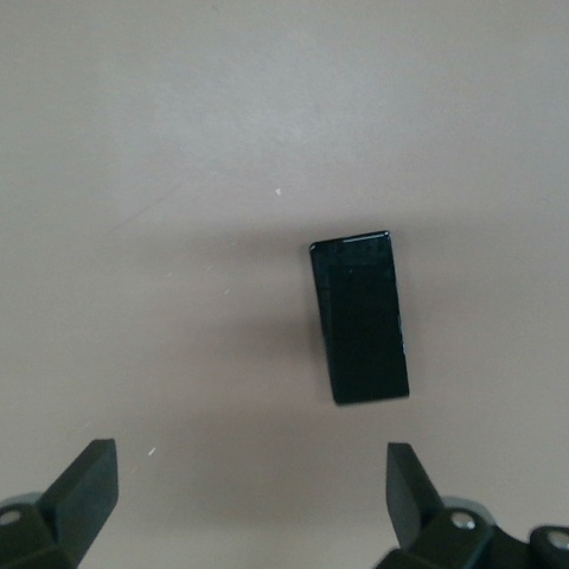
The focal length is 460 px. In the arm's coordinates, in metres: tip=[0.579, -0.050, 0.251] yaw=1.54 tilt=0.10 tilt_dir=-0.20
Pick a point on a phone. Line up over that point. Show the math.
Phone: at (352, 267)
Going straight down, the gripper lands at: (275, 292)
Offset right in the picture ≈ 0.067 m
Offset up in the picture ≈ 0.024 m
Picture right, in the arm's axes = (cos(yaw), sin(yaw)) = (cos(1.54), sin(1.54)) = (0.031, 1.000)
Picture up, in the arm's axes = (-sin(yaw), cos(yaw)) = (-1.000, 0.031)
Move = offset right × picture right + offset up × picture up = 0.067 × (0.031, 1.000) + 0.024 × (-1.000, 0.031) = (-0.022, 0.068) m
New position = tip + move = (0.579, -0.050) + (-0.022, 0.068) = (0.557, 0.018) m
Distance to move = √((-0.022)² + 0.068²) = 0.071 m
Lined up to begin with (within 0.02 m)? 0.071 ≥ 0.02, so no
